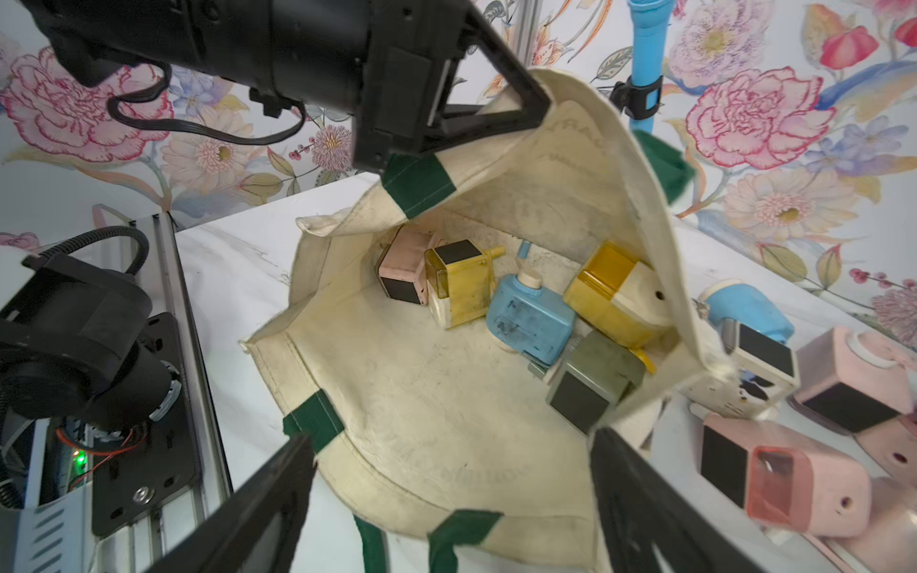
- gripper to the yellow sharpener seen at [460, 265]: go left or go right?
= right
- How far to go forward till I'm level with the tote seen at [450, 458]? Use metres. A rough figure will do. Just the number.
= 0.12
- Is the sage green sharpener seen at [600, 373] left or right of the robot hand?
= right
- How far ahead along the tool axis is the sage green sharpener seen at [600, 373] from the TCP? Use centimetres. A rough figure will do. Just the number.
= 16
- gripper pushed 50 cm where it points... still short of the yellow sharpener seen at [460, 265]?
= no
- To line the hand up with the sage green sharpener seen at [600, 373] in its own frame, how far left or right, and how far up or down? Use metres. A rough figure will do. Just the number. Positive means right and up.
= [0.13, -0.11]
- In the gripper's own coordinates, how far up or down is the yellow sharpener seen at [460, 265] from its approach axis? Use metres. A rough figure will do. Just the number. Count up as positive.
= -0.05
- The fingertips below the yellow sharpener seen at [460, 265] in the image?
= yes
